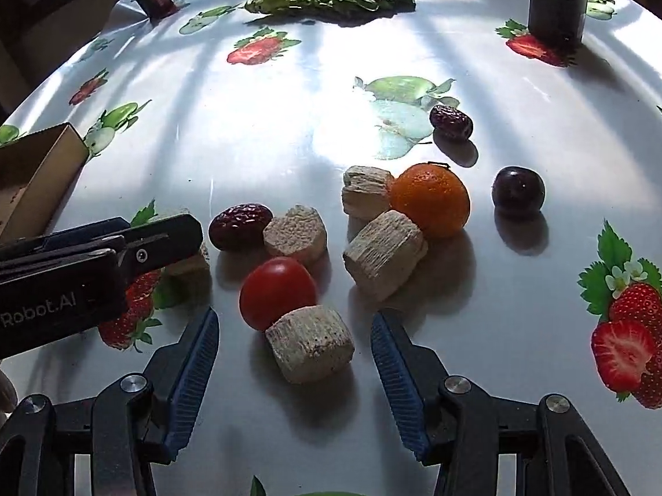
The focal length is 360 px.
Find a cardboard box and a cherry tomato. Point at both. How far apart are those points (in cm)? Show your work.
Cardboard box: pixel (15, 189), depth ≈ 29.5 cm
Cherry tomato: pixel (280, 286), depth ≈ 13.0 cm
Gap across the image ≈ 29.7 cm
Depth gap = 29.5 - 13.0 = 16.5 cm
Distance = sqrt(gap across the image^2 + depth gap^2) = sqrt(29.7^2 + 16.5^2) = 34.0 cm
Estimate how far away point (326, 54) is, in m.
0.276
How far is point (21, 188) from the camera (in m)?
0.292
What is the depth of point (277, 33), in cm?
33.3
